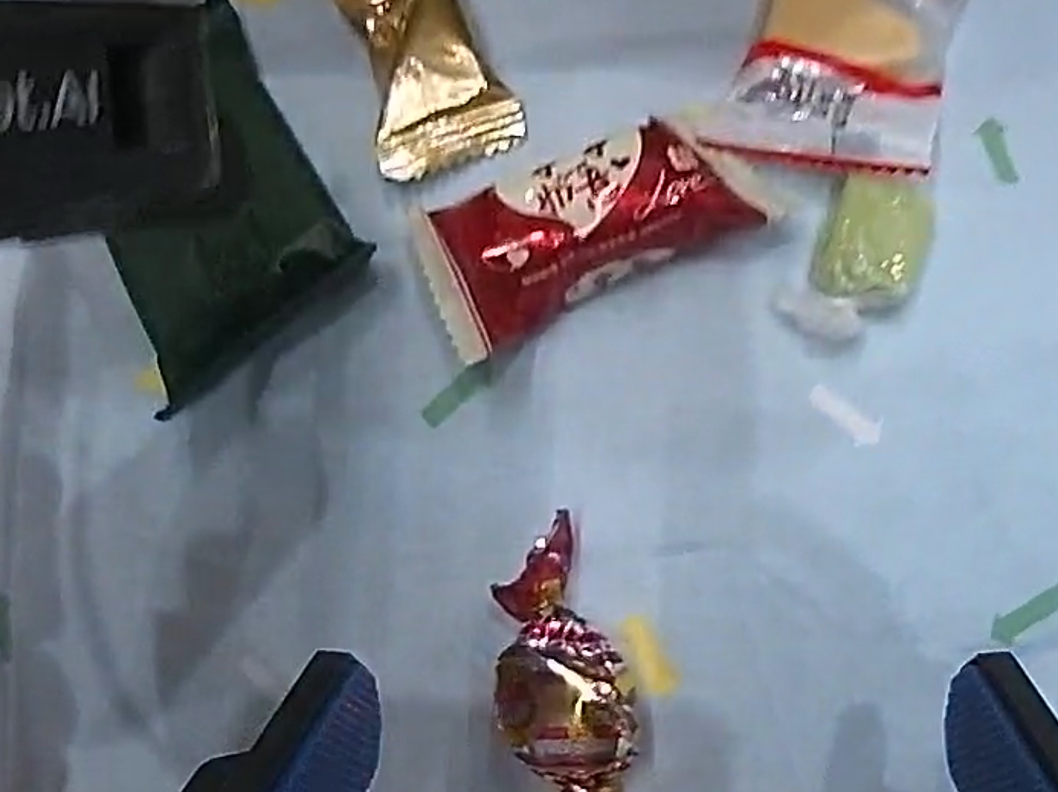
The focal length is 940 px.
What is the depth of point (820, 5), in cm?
17.5
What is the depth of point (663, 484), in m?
0.165
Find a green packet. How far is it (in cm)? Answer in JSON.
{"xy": [211, 281], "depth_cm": 16.9}
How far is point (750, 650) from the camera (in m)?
0.158
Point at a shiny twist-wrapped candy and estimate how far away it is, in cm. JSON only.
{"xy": [568, 714], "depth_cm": 14.3}
